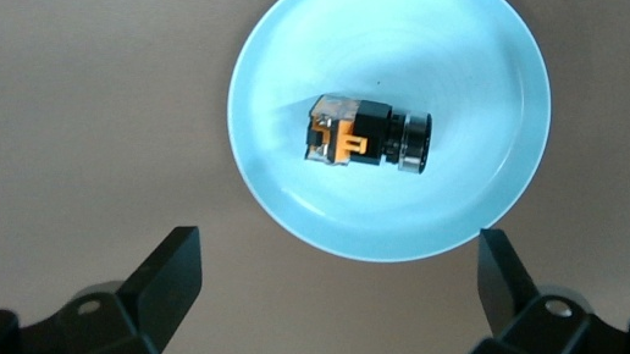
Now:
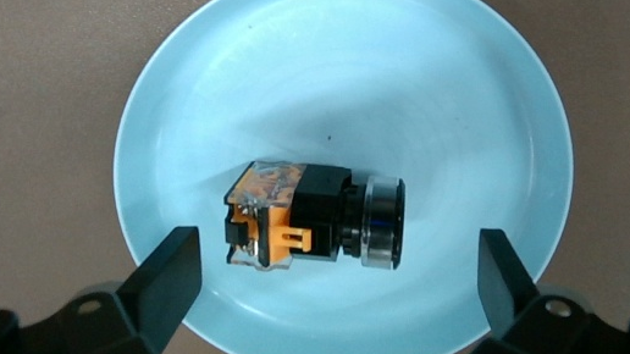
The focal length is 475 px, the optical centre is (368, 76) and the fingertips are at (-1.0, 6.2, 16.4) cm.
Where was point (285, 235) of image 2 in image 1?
[348, 141]
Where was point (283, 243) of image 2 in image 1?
[346, 147]
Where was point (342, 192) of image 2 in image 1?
[389, 117]
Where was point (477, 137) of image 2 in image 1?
[484, 92]
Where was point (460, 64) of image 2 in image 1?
[478, 38]
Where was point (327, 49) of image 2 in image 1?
[384, 19]
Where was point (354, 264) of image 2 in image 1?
[392, 168]
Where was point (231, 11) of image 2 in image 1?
out of view
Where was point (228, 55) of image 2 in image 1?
[315, 17]
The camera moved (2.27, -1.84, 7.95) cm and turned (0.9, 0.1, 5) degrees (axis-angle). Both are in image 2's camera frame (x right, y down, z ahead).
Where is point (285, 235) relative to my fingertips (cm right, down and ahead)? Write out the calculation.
Same point in image 1: (348, 141)
Lens distortion: small
Corrected for the turn = (348, 141) rotated by (-0.9, -0.1, -5) degrees = (353, 150)
Parallax in y = 150 - 235 = -85 px
Pixels from centre = 150 - 76 = 74 px
Depth = (focal length * move down - pixels from centre * move ahead) / parallax = (475 * (-1.84) - 74 * 7.95) / (-85) = (-874 - 588.3) / (-85) = -1462.3 / (-85) = 17.2 cm
Right of the camera = (x - centre x) * depth / focal length = (285 - 368) * 17.2 / 475 = -3.0 cm
Down from the camera = (y - centre y) * depth / focal length = (235 - 76) * 17.2 / 475 = 5.8 cm
Offset = (right, down, depth) - fingertips = (-3.0, 5.8, 17.2) - (-1.0, 6.2, 16.4) = (-2.0, -0.4, 0.8) cm
Would closing now pinch that exact spot? maybe
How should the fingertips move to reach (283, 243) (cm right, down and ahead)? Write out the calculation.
Same point in image 1: (346, 147)
Lens distortion: small
Corrected for the turn = (346, 147) rotated by (-0.9, -0.1, -5) degrees = (352, 156)
Parallax in y = 156 - 243 = -87 px
Pixels from centre = 156 - 76 = 80 px
Depth = (focal length * move down - pixels from centre * move ahead) / parallax = (475 * (-1.84) - 80 * 7.95) / (-87) = (-874 - 636) / (-87) = -1510 / (-87) = 17.4 cm
Right of the camera = (x - centre x) * depth / focal length = (283 - 368) * 17.4 / 475 = -3.1 cm
Down from the camera = (y - centre y) * depth / focal length = (243 - 76) * 17.4 / 475 = 6.1 cm
Offset = (right, down, depth) - fingertips = (-3.1, 6.1, 17.4) - (-1.0, 6.2, 16.4) = (-2.1, -0.1, 1.0) cm
Would closing now pinch that exact spot? maybe
